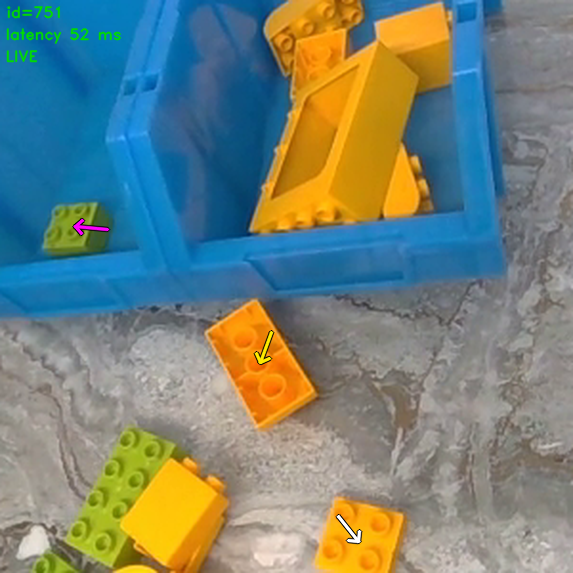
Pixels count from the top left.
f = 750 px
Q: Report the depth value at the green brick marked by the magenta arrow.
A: About 17.7 in
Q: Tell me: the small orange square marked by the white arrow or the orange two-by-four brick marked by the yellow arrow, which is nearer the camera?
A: The small orange square
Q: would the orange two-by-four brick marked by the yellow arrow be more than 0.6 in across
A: Yes
